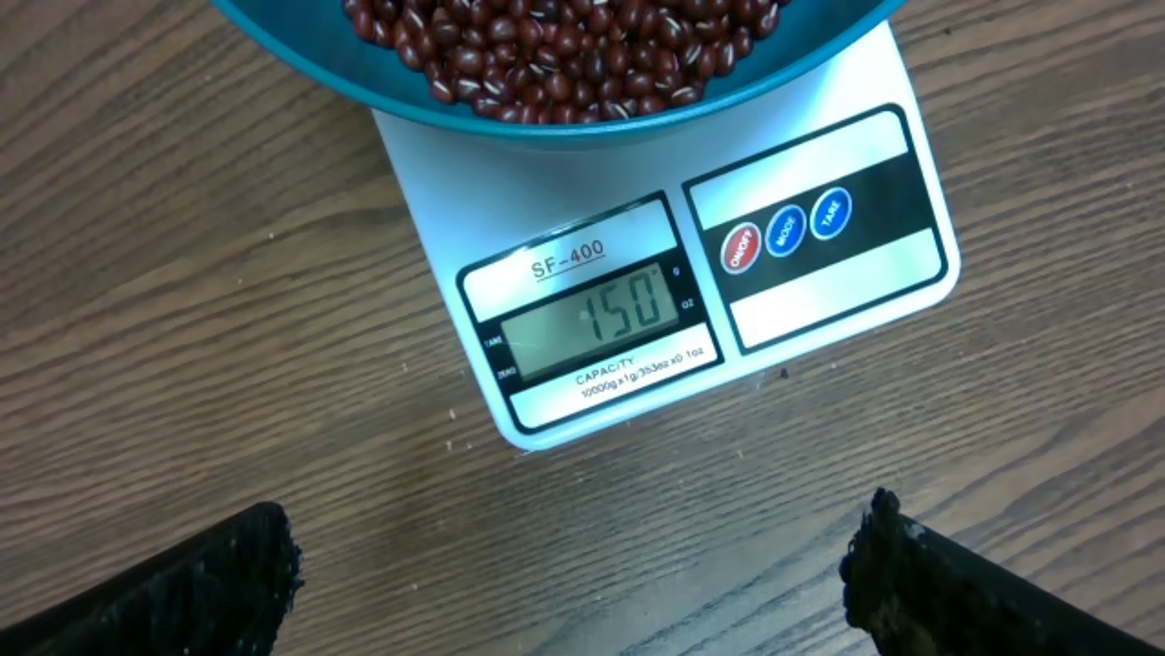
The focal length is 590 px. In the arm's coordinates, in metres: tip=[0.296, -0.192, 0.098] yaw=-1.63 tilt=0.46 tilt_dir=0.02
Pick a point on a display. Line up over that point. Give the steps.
Display: at (625, 308)
Where the gripper would land: (593, 437)
Gap right in the image ≈ 0.010 m
Gap up in the image ≈ 0.041 m
Image right, in the arm's axes = (cos(yaw), sin(yaw)) = (cos(-1.63), sin(-1.63)) = (-0.059, -0.998)
Image up, in the arm's axes = (-sin(yaw), cos(yaw)) = (0.998, -0.059)
Move = gap right × image right + gap up × image up = 0.010 × (-0.059, -0.998) + 0.041 × (0.998, -0.059) = (0.040, -0.012) m
New position = tip + move = (0.296, -0.192) + (0.040, -0.012) = (0.336, -0.204) m
Distance to move = √(0.040² + (-0.012)²) = 0.042 m
Already lined up (within 0.02 m)? 0.042 ≥ 0.02, so no
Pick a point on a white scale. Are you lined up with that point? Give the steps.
White scale: at (658, 263)
Where the gripper would land: (593, 437)
Gap right in the image ≈ 0.020 m
Gap up in the image ≈ 0.054 m
Image right, in the arm's axes = (cos(yaw), sin(yaw)) = (cos(-1.63), sin(-1.63)) = (-0.059, -0.998)
Image up, in the arm's axes = (-sin(yaw), cos(yaw)) = (0.998, -0.059)
Move = gap right × image right + gap up × image up = 0.020 × (-0.059, -0.998) + 0.054 × (0.998, -0.059) = (0.053, -0.023) m
New position = tip + move = (0.296, -0.192) + (0.053, -0.023) = (0.349, -0.215) m
Distance to move = √(0.053² + (-0.023)²) = 0.058 m
Lined up (within 0.02 m)? 0.058 ≥ 0.02, so no
